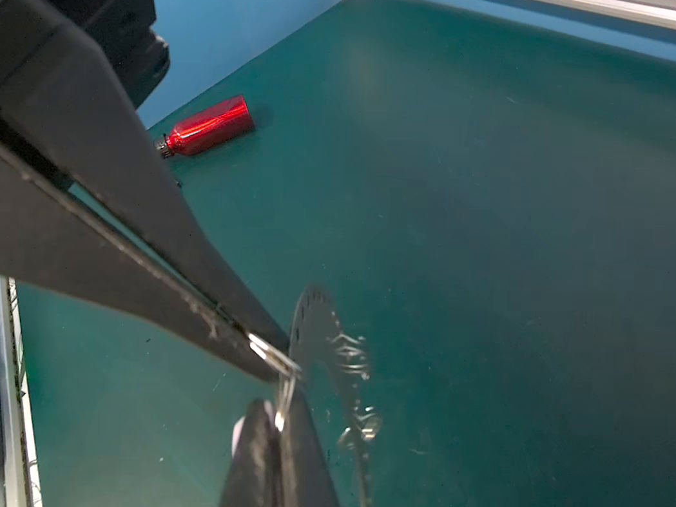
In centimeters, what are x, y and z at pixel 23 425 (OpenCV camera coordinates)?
(-28.8, 14.6, 38.6)

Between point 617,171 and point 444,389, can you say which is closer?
point 444,389

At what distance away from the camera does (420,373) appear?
355mm

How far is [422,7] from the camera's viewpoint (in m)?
0.65

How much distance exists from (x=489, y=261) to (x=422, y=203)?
3.23 inches

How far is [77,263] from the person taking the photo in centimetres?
7.3

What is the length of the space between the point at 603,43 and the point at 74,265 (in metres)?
0.62

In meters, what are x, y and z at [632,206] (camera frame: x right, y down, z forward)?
(0.238, -0.042, 0.402)

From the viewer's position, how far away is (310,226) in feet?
1.48

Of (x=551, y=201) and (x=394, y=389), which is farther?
(x=551, y=201)

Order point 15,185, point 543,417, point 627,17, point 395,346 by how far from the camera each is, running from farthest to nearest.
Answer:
point 627,17 > point 395,346 > point 543,417 > point 15,185

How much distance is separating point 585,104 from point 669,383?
10.59 inches

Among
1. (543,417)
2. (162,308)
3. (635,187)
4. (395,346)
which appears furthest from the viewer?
(635,187)

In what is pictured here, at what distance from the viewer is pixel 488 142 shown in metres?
0.47

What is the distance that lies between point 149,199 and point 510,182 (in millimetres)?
414

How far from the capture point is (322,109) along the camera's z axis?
0.56m

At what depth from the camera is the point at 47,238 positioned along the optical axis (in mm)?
69

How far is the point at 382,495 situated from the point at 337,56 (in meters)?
0.52

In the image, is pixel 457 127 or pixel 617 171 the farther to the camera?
pixel 457 127

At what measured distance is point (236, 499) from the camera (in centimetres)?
7.4

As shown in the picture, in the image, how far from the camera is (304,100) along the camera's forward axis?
0.58 m

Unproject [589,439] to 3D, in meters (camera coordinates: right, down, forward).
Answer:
(0.148, 0.101, 0.319)

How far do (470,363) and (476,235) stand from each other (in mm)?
110
